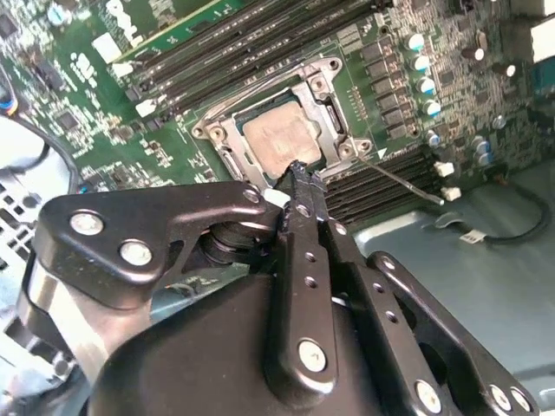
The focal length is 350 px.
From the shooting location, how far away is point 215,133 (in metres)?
0.22

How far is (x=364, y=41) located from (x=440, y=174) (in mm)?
95

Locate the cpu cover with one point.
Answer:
(329, 104)

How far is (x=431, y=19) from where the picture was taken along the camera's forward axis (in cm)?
18.7

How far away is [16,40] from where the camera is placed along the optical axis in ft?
0.65

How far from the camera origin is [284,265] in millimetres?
85

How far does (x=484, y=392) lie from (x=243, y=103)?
18.3cm

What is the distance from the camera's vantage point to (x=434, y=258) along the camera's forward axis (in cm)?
21.4

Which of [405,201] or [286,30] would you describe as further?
[405,201]

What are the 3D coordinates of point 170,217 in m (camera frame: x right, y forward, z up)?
(-0.026, 0.084, -0.003)

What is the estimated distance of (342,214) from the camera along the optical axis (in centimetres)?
25.1

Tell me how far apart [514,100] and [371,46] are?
0.10m

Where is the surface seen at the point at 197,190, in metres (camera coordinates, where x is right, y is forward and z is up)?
(-0.023, 0.100, 0.005)

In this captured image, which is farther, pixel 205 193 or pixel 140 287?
pixel 205 193

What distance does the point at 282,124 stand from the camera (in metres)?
0.21

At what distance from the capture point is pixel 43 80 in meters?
0.21

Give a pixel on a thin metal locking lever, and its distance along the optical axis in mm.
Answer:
[408, 185], 235 mm

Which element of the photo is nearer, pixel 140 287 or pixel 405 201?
pixel 140 287

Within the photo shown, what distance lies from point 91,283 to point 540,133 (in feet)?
0.86
